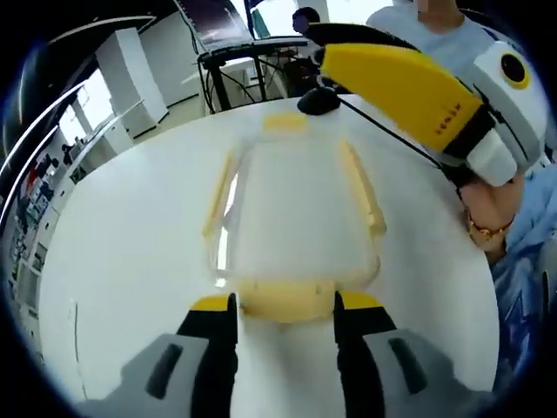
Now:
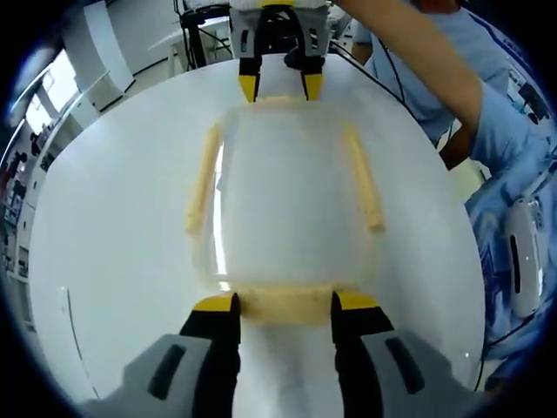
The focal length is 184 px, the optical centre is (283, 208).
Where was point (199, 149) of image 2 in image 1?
[204, 208]
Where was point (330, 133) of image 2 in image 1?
[339, 194]
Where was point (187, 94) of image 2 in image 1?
[202, 142]
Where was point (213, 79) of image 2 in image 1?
[228, 127]
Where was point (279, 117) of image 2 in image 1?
[286, 176]
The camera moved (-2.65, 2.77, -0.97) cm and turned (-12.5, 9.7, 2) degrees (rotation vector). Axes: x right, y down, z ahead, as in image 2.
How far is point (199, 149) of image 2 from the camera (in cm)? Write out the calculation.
In image 1: (204, 208)
Lens distortion: too large to triangulate
Depth ≈ 17.6 cm
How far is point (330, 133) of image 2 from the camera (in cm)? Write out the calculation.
In image 1: (339, 194)
Lens distortion: too large to triangulate
Depth ≈ 18.1 cm
